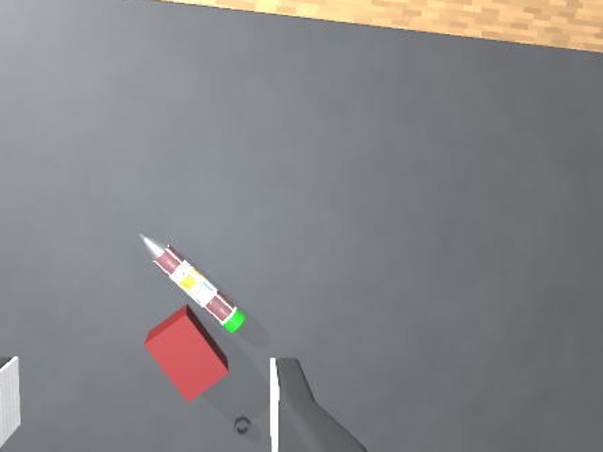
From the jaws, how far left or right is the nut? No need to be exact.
1 inch to the right.

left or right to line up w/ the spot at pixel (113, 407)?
Left.

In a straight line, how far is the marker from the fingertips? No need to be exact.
8 inches.

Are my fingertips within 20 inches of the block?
Yep.

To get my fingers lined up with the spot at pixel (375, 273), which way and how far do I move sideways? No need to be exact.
6 inches to the right.

